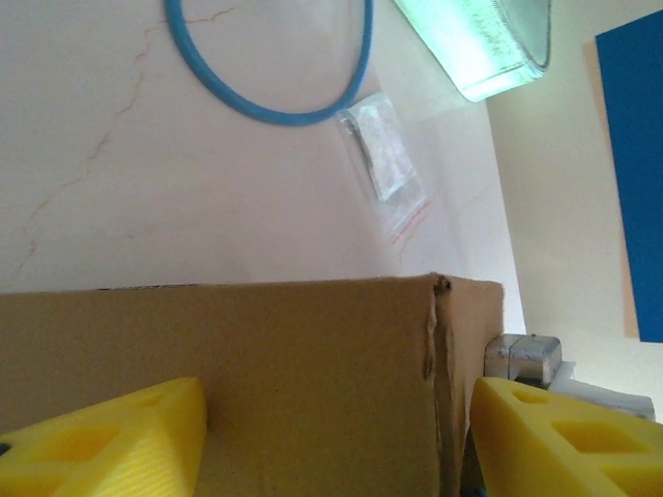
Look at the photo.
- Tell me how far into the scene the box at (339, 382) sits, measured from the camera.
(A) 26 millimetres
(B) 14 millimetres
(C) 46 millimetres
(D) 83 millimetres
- (D)
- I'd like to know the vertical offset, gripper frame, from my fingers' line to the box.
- 11 millimetres up.
